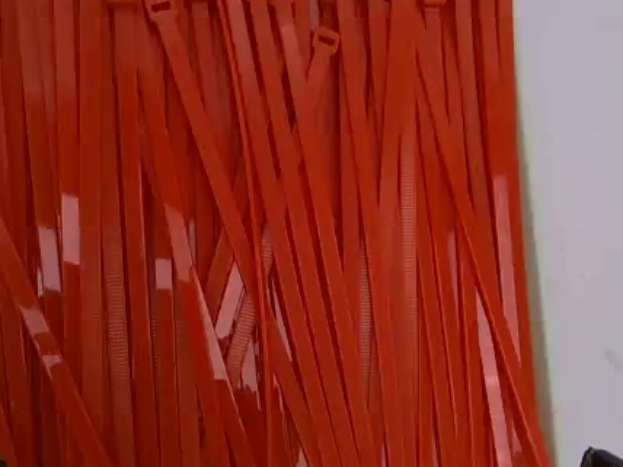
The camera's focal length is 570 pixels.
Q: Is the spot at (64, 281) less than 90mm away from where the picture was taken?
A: no
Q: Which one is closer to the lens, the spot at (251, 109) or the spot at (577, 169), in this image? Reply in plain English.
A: Going with the spot at (251, 109).
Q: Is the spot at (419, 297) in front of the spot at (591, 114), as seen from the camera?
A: yes
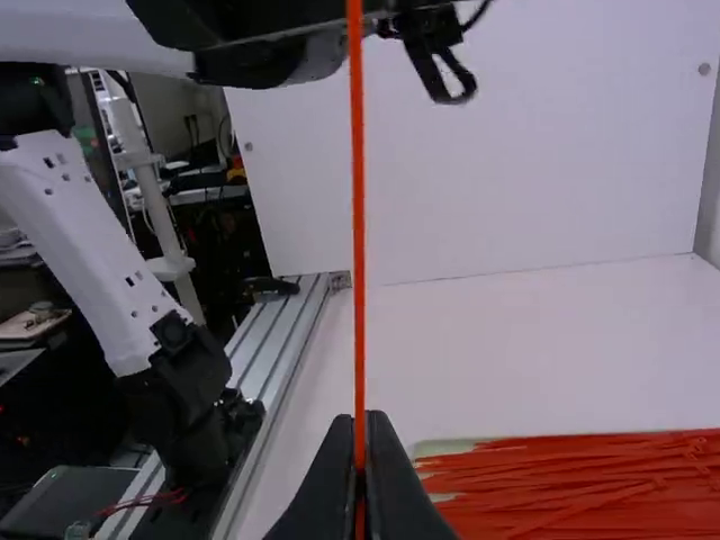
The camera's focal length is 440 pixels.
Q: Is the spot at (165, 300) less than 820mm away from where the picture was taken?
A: yes
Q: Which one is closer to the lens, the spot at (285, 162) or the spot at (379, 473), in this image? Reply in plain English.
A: Going with the spot at (379, 473).
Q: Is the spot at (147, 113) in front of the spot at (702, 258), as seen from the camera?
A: no
